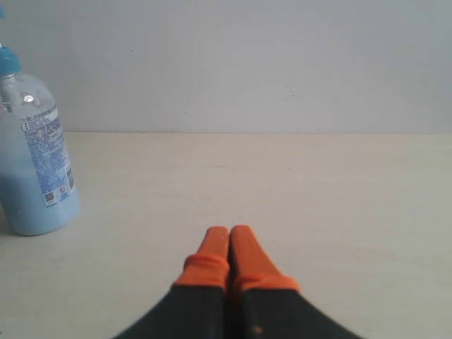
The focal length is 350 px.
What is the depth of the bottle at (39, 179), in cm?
42.5
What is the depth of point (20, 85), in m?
0.380
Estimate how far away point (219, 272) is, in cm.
8.7
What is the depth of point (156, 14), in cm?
60.2
